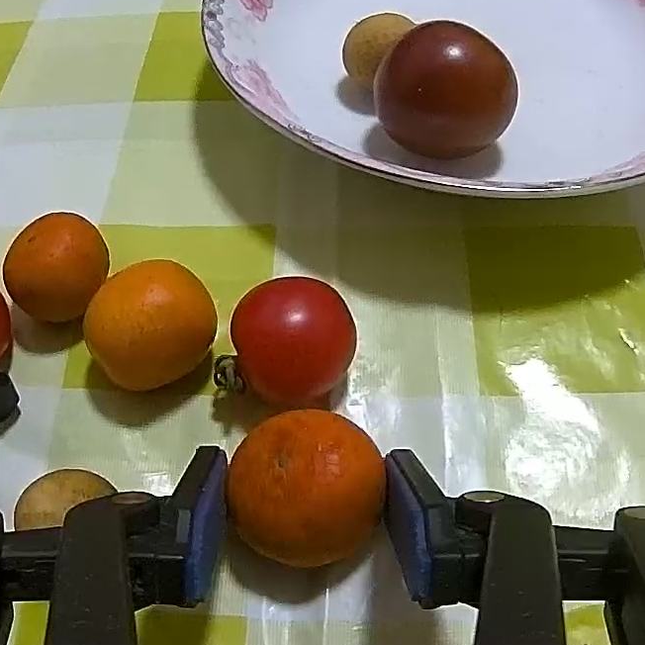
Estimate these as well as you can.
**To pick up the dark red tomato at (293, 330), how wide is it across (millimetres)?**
Roughly 30mm

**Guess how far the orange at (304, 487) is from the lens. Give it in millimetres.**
Roughly 125mm

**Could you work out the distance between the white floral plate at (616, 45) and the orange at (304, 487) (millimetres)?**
Roughly 206mm

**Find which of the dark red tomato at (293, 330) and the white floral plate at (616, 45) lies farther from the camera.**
The white floral plate

